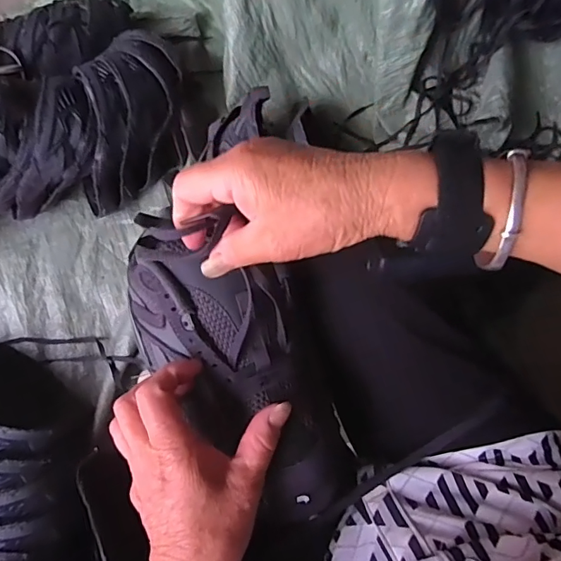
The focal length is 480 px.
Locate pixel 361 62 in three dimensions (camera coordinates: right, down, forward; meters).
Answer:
(0.150, -0.406, 0.889)

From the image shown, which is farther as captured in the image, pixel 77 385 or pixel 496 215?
pixel 77 385

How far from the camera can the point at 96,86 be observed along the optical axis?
2.308 ft

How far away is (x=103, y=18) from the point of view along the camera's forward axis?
31.29 inches

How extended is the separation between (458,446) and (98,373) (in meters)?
0.587

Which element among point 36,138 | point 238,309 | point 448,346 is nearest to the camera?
point 238,309

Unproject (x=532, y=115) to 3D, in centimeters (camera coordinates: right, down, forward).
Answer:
(46.9, -30.7, 88.8)

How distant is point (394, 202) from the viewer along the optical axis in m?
0.237

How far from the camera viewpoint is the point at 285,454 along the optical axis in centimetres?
32.3

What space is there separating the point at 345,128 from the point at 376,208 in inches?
26.63

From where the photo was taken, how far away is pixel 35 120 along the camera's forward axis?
67.4 centimetres

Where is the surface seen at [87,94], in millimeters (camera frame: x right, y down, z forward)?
(-283, -273, 699)

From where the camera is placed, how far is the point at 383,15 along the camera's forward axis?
0.753m

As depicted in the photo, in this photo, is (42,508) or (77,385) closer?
(42,508)

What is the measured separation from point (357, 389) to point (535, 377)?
0.501 metres

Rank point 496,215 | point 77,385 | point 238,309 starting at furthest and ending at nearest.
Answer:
point 77,385
point 238,309
point 496,215

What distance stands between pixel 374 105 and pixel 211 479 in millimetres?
769

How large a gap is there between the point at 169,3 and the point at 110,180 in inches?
17.05

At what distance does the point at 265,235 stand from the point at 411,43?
0.678 m

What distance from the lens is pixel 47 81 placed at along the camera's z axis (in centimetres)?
69.6

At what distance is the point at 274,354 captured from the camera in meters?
0.341

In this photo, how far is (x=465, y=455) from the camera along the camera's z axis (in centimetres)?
36.4

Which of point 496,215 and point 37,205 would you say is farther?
point 37,205
